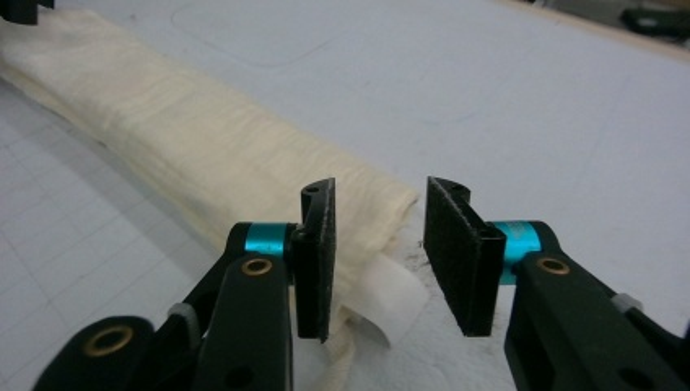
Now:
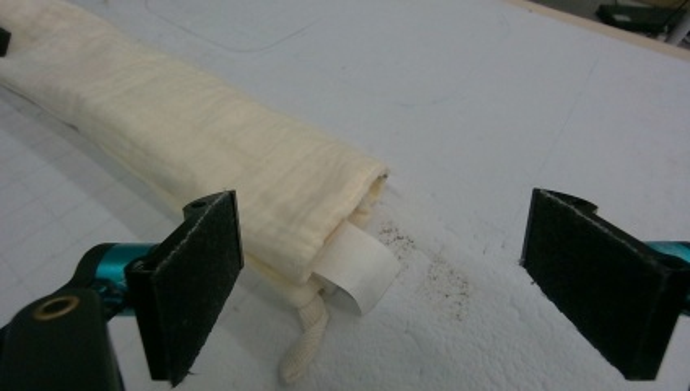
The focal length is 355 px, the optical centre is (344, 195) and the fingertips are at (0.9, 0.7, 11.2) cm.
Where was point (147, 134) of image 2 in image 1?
[183, 156]
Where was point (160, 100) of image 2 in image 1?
[195, 120]
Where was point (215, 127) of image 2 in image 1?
[249, 152]
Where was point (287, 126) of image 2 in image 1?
[316, 150]
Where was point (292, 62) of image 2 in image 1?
[315, 78]
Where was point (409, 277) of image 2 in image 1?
[437, 307]
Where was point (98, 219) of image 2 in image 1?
[126, 237]
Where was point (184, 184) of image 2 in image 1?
[217, 210]
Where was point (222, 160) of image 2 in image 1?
[255, 188]
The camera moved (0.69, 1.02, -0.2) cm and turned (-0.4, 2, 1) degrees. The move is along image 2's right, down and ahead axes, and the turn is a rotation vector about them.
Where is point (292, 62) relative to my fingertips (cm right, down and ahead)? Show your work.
Same point in image 1: (315, 78)
Lens distortion: small
With the camera's turn undone = (315, 78) rotated by (0.4, -2, -1) degrees = (300, 75)
Disparity in y = 75 - 62 = 13 px
Pixels from centre = 75 - 195 = -120 px
Depth = (focal length × move down - pixels from centre × move ahead) / disparity = (355 × 1.02 - (-120) × (-0.2)) / 13 = (362.1 - 24) / 13 = 338.1 / 13 = 26.0 cm
Right of the camera = (x - centre x) × depth / focal length = (292 - 344) × 26.0 / 355 = -3.8 cm
Down from the camera = (y - centre y) × depth / focal length = (62 - 195) × 26.0 / 355 = -9.7 cm
Offset = (right, down, depth) - fingertips = (-3.8, -9.7, 26.0) - (0.9, 0.7, 11.2) = (-4.7, -10.4, 14.8) cm
Between the fingers? no
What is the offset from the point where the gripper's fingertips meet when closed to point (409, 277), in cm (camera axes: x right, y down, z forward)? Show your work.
Same point in image 1: (437, 307)
Lens distortion: small
With the camera's turn undone = (437, 307) rotated by (0.4, -2, -1) degrees = (426, 302)
Disparity in y = 302 - 277 = 25 px
Pixels from centre = 302 - 195 = 107 px
Depth = (focal length × move down - pixels from centre × move ahead) / disparity = (355 × 1.02 - 107 × (-0.2)) / 25 = (362.1 - (-21.4)) / 25 = 383.5 / 25 = 15.3 cm
Right of the camera = (x - centre x) × depth / focal length = (409 - 344) × 15.3 / 355 = 2.8 cm
Down from the camera = (y - centre y) × depth / focal length = (277 - 195) × 15.3 / 355 = 3.5 cm
Offset = (right, down, depth) - fingertips = (2.8, 3.5, 15.3) - (0.9, 0.7, 11.2) = (1.9, 2.8, 4.1) cm
Between the fingers? no
